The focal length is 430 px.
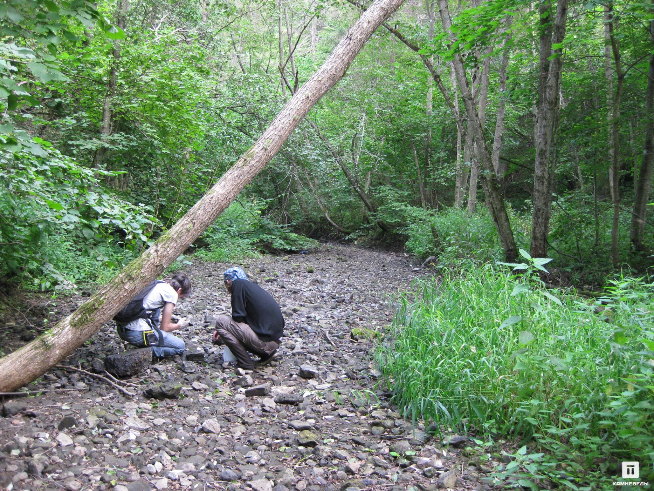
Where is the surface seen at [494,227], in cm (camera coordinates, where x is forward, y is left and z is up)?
(930, -362, 40)

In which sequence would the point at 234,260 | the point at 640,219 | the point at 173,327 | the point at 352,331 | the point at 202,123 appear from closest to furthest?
the point at 173,327, the point at 352,331, the point at 640,219, the point at 202,123, the point at 234,260

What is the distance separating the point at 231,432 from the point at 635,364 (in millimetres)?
2901

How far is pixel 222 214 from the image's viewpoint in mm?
13602

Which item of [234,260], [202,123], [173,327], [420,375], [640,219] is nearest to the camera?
[420,375]

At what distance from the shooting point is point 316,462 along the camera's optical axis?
303cm

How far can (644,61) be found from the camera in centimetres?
836

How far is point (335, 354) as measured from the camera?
530cm

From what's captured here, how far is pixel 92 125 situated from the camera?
8539mm

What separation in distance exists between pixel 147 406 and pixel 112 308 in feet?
2.84

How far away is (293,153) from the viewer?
47.3 ft

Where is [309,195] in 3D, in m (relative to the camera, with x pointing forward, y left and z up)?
(16.98, 0.68, 1.99)

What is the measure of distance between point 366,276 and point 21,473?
868 cm

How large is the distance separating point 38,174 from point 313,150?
11147 millimetres

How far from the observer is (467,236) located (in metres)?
9.94

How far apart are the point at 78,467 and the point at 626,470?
3.21 m

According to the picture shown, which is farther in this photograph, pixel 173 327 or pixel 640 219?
pixel 640 219

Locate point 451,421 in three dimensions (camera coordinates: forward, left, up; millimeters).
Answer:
(3389, -977, -1385)

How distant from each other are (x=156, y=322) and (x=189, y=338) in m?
0.82

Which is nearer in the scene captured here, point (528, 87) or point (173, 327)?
point (173, 327)

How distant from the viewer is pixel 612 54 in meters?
9.31

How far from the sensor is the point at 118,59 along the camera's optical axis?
7.72 m

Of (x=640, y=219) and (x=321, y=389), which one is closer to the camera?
(x=321, y=389)
